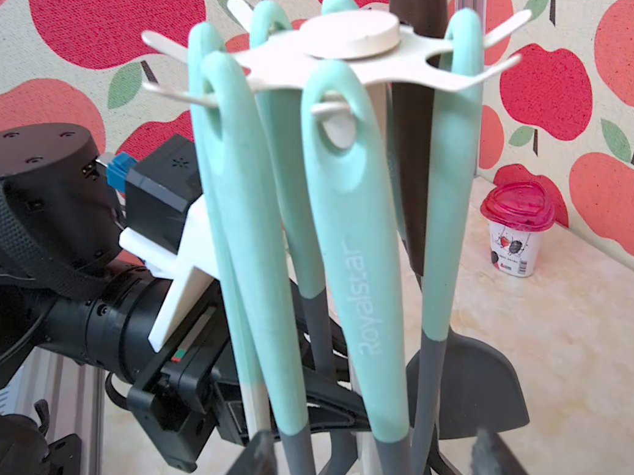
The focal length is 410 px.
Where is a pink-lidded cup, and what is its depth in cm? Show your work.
Position in the image: (515, 208)
Edges: (489, 236), (553, 222)
Size in pixels = sqrt((553 - 489)^2 + (236 - 222)^2) = 66 px
True size ≈ 8.5 cm
Distance from the camera = focal length * true size / size in pixels = 410 * 8.5 / 66 = 52.8 cm
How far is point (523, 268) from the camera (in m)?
0.591
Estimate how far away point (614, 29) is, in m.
0.541
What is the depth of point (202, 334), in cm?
19.3
